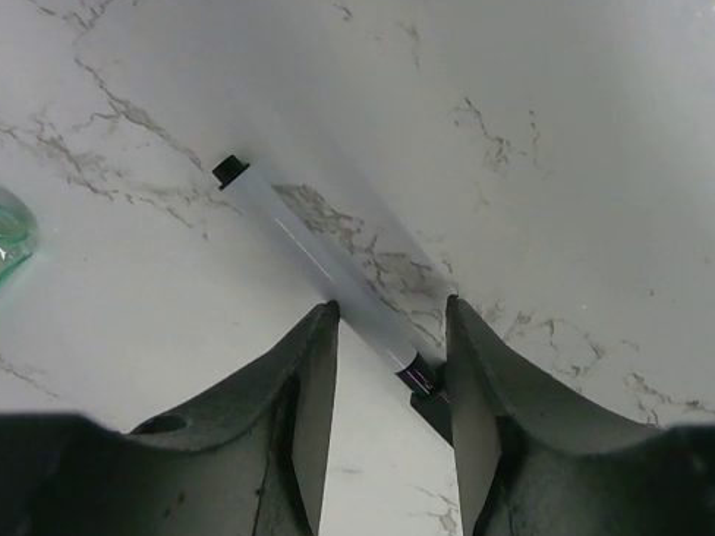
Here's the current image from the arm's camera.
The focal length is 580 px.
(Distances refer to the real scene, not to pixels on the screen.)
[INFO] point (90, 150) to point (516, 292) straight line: 0.117 m
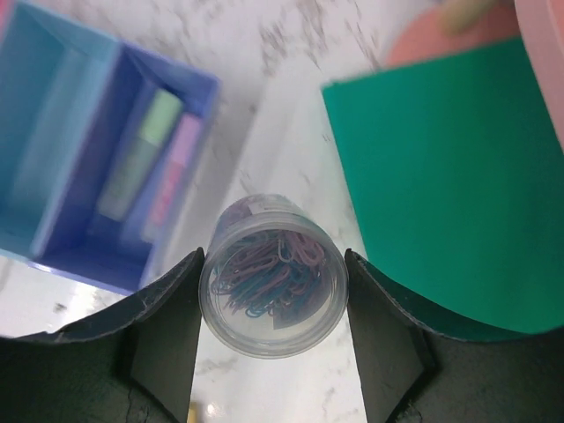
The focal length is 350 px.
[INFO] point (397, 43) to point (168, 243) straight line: 0.275 m
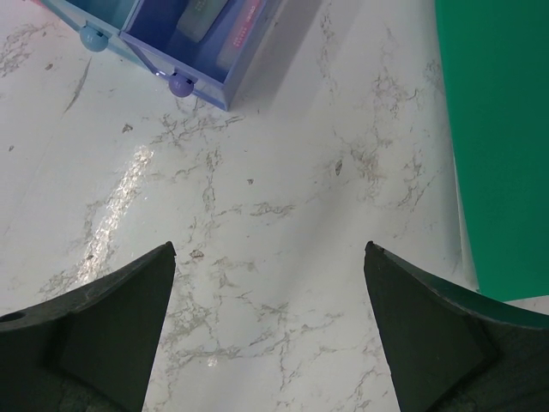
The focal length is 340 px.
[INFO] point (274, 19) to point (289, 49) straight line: 0.029 m
